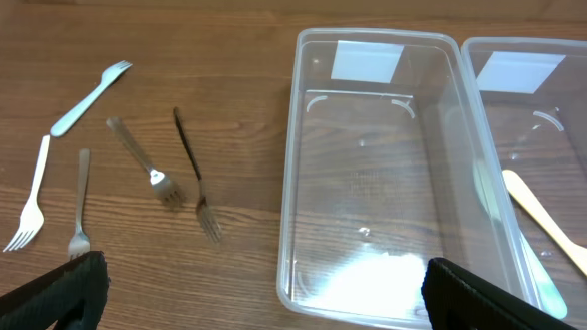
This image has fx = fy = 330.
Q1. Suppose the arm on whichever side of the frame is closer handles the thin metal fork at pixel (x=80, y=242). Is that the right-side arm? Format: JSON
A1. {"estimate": "no"}

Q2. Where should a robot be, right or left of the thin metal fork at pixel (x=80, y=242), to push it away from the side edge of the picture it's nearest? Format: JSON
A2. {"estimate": "left"}

